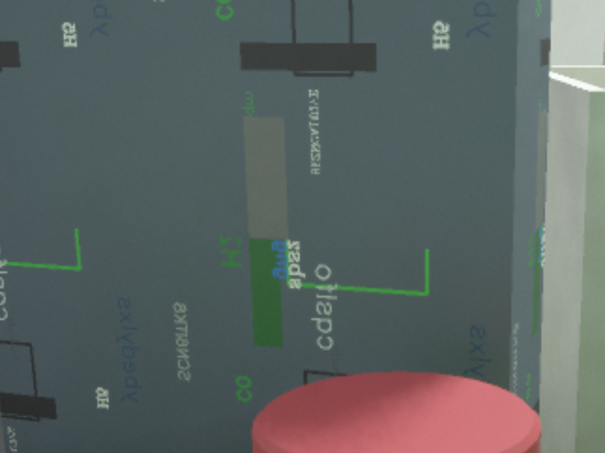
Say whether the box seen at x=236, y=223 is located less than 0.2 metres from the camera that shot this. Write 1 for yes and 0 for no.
0
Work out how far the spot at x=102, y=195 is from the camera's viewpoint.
Approximately 0.419 metres.
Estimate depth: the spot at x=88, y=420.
Approximately 0.442 metres.
